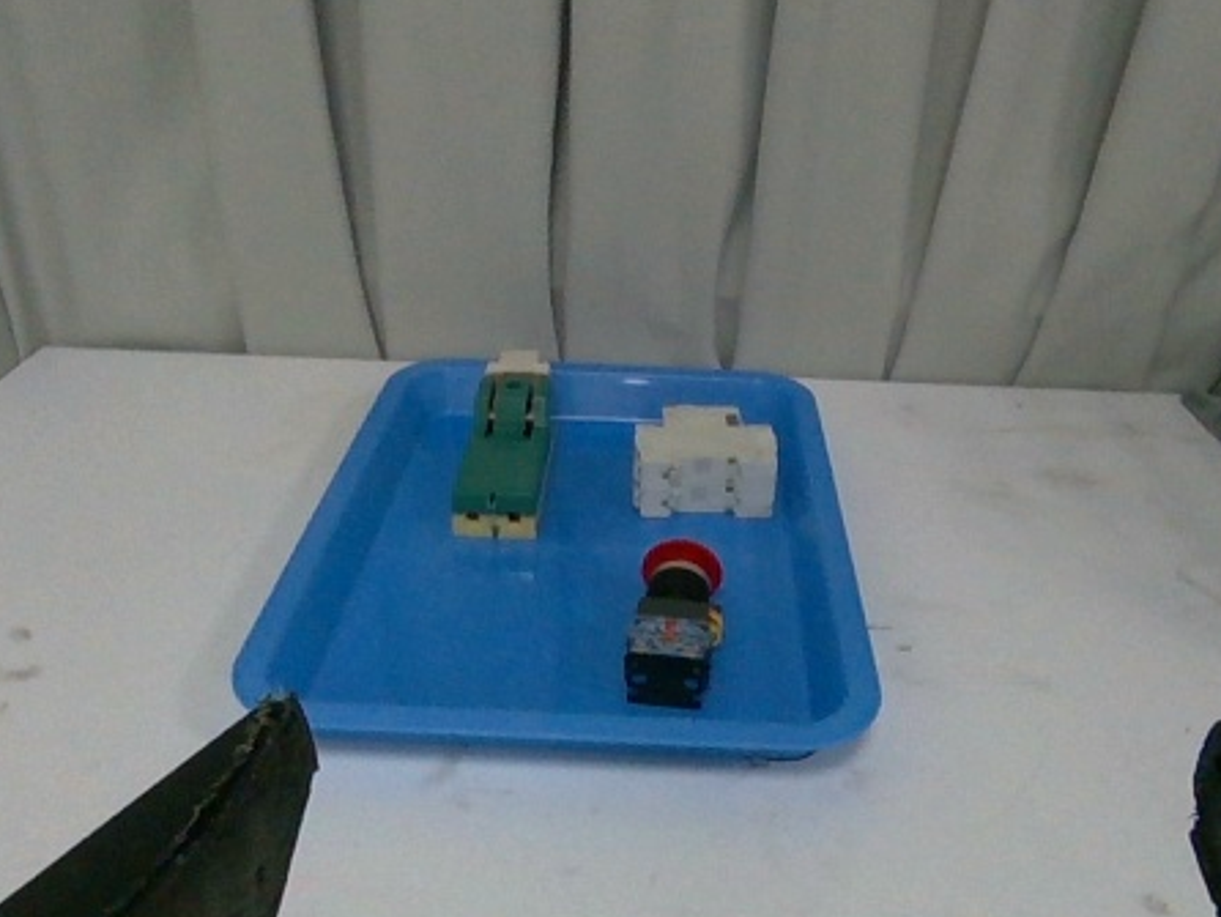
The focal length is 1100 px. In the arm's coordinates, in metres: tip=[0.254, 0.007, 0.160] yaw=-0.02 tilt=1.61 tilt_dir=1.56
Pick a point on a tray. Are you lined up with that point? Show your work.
Tray: at (392, 633)
Spot straight below the gripper: below the image
Error right in the image: about -0.116 m
Error up in the image: about 0.339 m
Image right, in the arm's axes = (cos(yaw), sin(yaw)) = (cos(-0.02), sin(-0.02)) = (1.000, -0.020)
Image up, in the arm's axes = (-sin(yaw), cos(yaw)) = (0.020, 1.000)
Move = error right * image right + error up * image up = -0.116 * (1.000, -0.020) + 0.339 * (0.020, 1.000) = (-0.109, 0.341) m
New position = tip + move = (0.254, 0.007) + (-0.109, 0.341) = (0.145, 0.348) m
Length of the move = sqrt((-0.109)^2 + 0.341^2) = 0.358 m
Lined up (within 0.02 m)? 0.358 >= 0.02, so no
